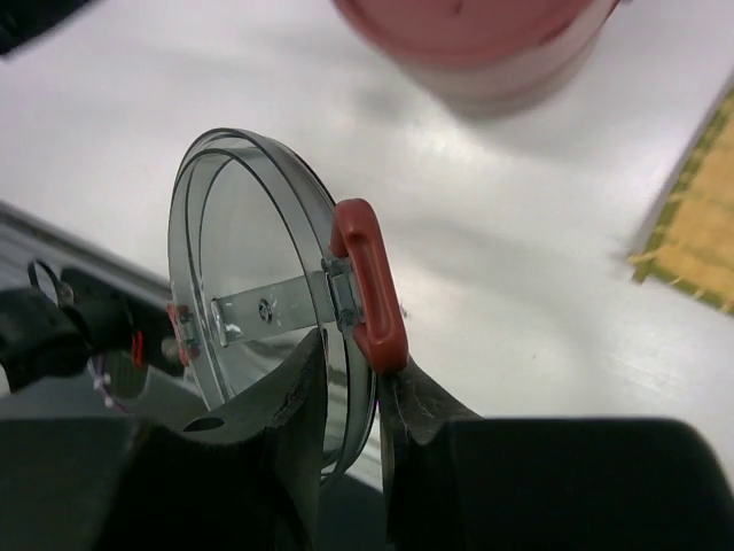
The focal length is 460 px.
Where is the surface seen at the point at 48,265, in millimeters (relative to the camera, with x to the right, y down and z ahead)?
(-401, -16, 560)

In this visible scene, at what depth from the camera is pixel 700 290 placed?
0.999ft

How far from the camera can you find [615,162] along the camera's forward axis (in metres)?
0.32

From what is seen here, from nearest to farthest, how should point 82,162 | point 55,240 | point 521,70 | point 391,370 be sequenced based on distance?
point 391,370 → point 521,70 → point 82,162 → point 55,240

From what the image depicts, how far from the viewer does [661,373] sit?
1.098ft

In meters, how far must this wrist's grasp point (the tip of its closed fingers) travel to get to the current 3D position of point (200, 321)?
0.11

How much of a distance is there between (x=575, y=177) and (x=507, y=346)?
14.1 centimetres

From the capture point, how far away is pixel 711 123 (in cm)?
29.1

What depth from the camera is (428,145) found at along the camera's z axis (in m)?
0.37

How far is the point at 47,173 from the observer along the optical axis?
1.756 feet

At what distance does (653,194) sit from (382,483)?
358 mm

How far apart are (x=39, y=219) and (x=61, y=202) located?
48 mm

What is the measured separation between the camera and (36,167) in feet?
1.77

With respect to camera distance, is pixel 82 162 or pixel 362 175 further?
pixel 82 162

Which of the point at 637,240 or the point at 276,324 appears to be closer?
the point at 276,324

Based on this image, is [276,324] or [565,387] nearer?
[276,324]

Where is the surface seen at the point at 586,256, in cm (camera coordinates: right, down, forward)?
(16.4, -1.7, 34.0)

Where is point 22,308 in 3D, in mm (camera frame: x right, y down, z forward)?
(-320, 27, 413)

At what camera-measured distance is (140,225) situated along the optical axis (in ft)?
1.62

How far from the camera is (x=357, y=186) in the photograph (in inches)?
15.62

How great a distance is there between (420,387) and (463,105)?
310 millimetres

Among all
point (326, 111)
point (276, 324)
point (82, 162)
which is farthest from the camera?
point (82, 162)

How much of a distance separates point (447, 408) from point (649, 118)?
0.32m

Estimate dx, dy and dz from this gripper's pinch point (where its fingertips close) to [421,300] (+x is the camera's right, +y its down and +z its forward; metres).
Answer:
(0.050, -0.001, 0.243)

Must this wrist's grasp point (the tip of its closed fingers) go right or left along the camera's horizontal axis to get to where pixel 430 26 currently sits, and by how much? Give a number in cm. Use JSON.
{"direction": "right", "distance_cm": 3.3}

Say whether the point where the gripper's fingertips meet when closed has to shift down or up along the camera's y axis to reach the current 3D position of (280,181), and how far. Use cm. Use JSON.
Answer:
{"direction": "up", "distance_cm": 5.1}

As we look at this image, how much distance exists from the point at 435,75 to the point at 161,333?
0.42 metres
